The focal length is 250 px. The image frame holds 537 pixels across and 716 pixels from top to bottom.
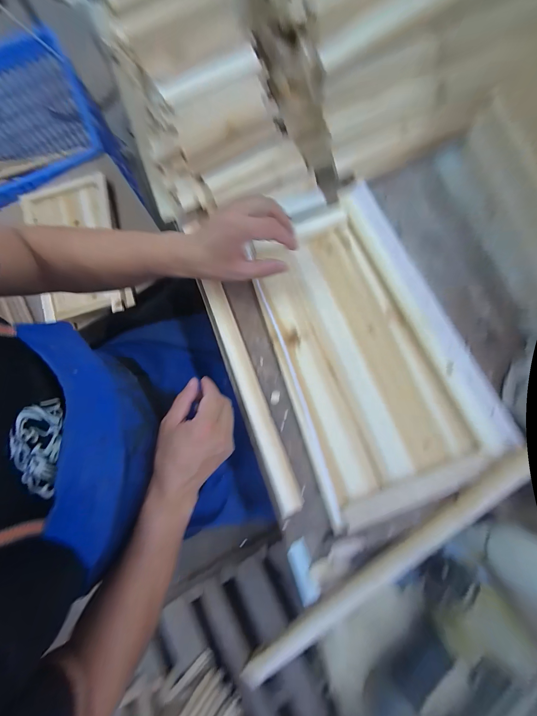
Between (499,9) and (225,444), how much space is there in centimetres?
72.8

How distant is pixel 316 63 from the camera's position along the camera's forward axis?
0.350 m

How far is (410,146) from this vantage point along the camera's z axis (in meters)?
0.423

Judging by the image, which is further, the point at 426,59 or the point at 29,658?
the point at 426,59

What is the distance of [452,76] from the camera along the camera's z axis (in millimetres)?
403

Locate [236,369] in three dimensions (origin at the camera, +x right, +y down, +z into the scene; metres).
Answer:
(-0.047, 0.017, 0.378)

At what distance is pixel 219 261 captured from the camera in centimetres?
31.9

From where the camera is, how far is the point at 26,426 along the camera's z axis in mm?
217

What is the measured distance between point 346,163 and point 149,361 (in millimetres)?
462

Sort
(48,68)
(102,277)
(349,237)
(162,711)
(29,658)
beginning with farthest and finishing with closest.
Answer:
(48,68) → (162,711) → (349,237) → (102,277) → (29,658)

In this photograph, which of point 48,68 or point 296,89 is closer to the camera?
point 296,89

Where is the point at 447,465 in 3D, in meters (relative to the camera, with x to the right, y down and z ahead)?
(0.235, 0.141, 0.335)

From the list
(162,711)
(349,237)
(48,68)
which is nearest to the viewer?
(349,237)

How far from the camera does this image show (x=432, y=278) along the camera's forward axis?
0.395 m

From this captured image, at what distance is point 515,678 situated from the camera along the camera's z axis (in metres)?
0.266

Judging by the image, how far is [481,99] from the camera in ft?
1.316

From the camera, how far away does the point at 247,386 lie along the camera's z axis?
372 millimetres

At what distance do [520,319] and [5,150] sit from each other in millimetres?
1986

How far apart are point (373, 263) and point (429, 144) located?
240 millimetres

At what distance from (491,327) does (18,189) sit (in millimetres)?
1312

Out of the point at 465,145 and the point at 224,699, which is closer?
the point at 465,145

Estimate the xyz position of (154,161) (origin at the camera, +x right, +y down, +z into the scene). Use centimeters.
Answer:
(-20.1, -34.5, 44.7)

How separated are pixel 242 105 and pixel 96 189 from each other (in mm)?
662
